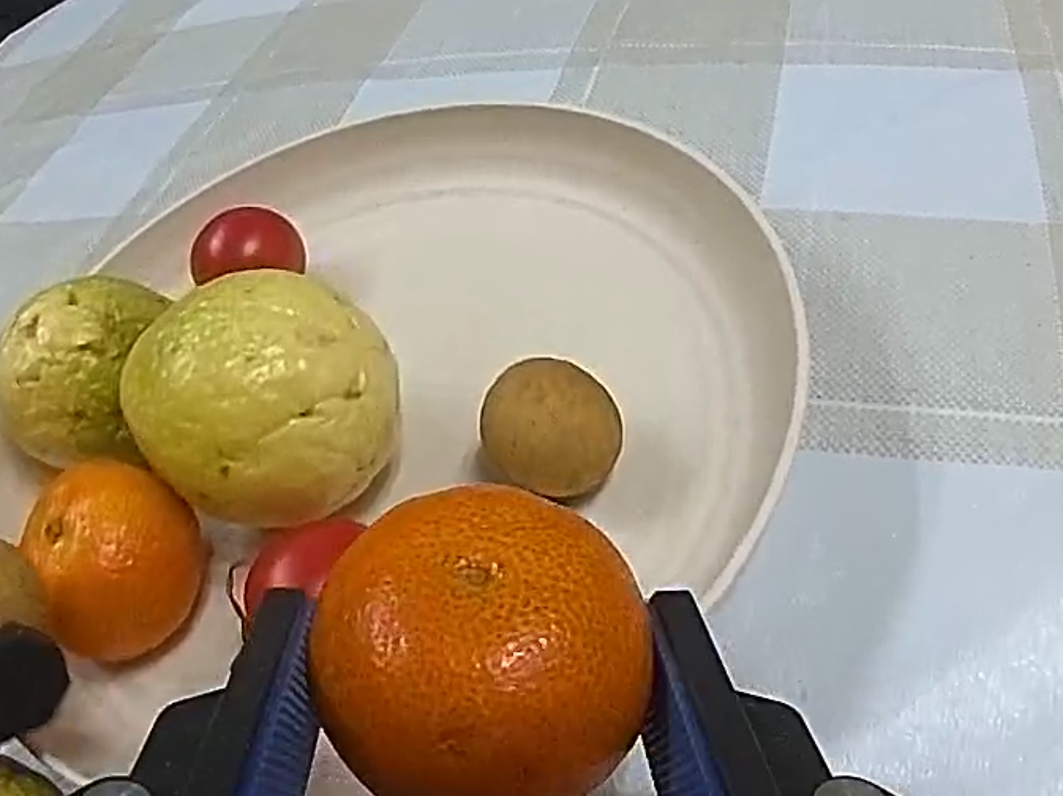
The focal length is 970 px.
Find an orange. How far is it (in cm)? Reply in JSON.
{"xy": [484, 656], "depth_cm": 9.9}
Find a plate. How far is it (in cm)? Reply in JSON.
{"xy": [749, 274], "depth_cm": 20.4}
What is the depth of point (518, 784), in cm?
9.9
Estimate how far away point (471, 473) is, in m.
0.208
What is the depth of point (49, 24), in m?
0.543
